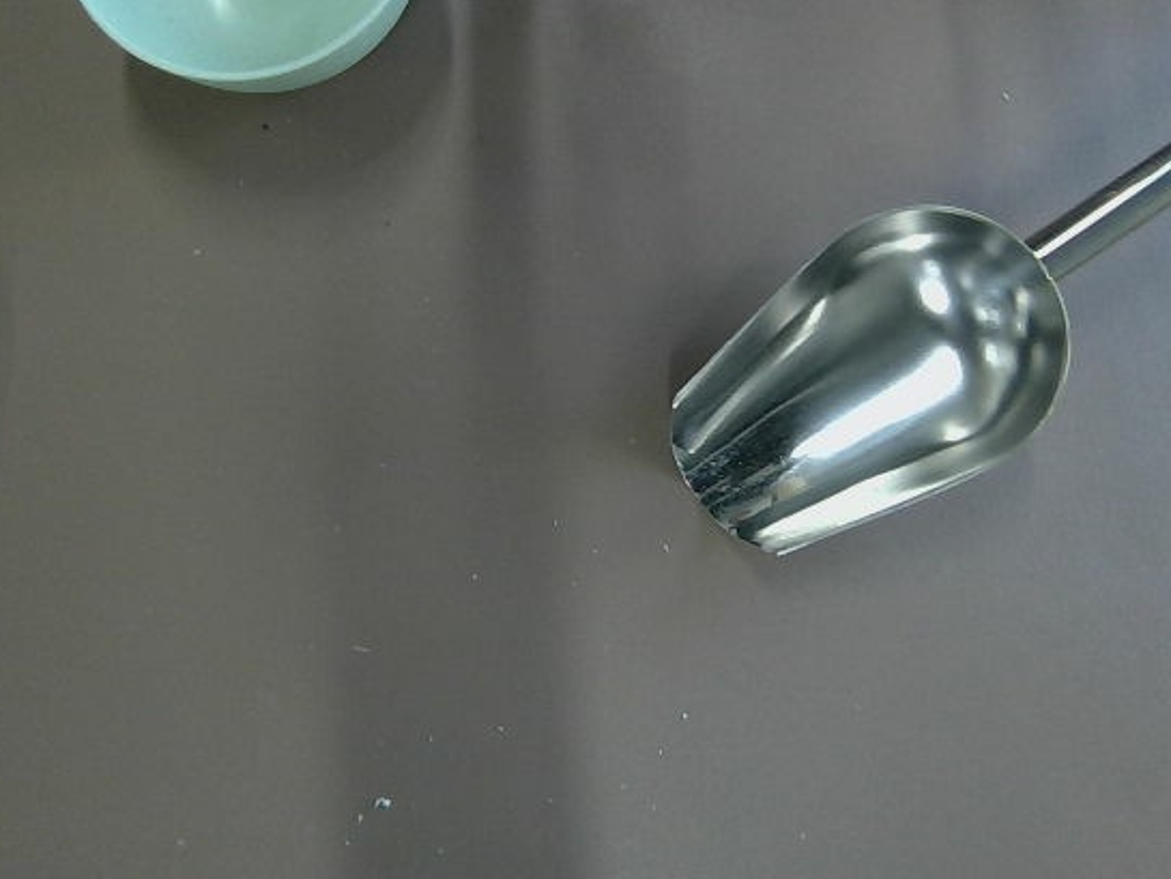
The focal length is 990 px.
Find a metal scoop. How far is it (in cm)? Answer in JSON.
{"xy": [905, 362], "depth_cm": 36.5}
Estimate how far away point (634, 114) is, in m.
0.404
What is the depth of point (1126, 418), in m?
0.384
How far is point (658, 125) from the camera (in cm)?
40.3
